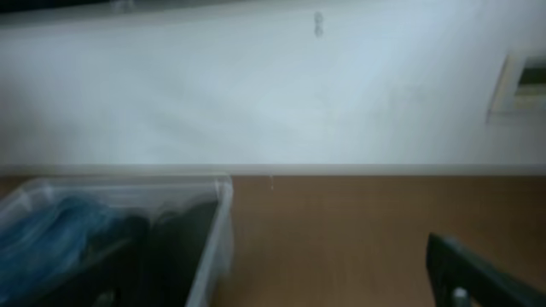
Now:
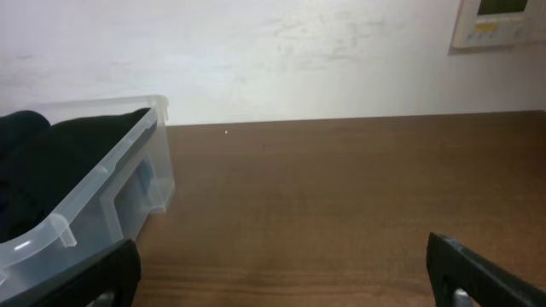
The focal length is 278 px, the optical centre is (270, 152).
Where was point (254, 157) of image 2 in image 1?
[300, 217]
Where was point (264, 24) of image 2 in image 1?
[308, 93]
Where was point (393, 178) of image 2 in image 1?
[427, 252]
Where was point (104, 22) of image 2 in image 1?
[168, 92]
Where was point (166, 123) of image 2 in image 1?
[219, 169]
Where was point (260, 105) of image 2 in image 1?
[303, 157]
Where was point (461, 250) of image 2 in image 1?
on the gripper
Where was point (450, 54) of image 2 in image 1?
[489, 119]
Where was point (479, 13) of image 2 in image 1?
[520, 83]
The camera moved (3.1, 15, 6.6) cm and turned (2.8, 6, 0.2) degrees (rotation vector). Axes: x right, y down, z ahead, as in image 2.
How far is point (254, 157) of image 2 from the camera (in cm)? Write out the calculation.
Same point in image 1: (300, 217)
Lens distortion: small
Corrected for the turn = (300, 217) rotated by (-2.8, -6, -0.2) degrees = (271, 231)
Disparity in y = 231 - 157 = 74 px
Pixels from centre = 231 - 152 = 79 px
Depth = (focal length · move down - pixels from centre · move ahead) / disparity = (278 · 15 - 79 · 6.6) / 74 = (4170 - 521.4) / 74 = 3648.6 / 74 = 49.3 cm
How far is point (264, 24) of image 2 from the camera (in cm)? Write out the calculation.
Same point in image 1: (308, 93)
Lens distortion: small
Corrected for the turn = (308, 93) rotated by (-2.8, -6, -0.2) degrees = (278, 107)
Disparity in y = 107 - 24 = 83 px
Pixels from centre = 107 - 152 = -45 px
Depth = (focal length · move down - pixels from centre · move ahead) / disparity = (278 · 15 - (-45) · 6.6) / 83 = (4170 - (-297)) / 83 = 4467 / 83 = 53.8 cm
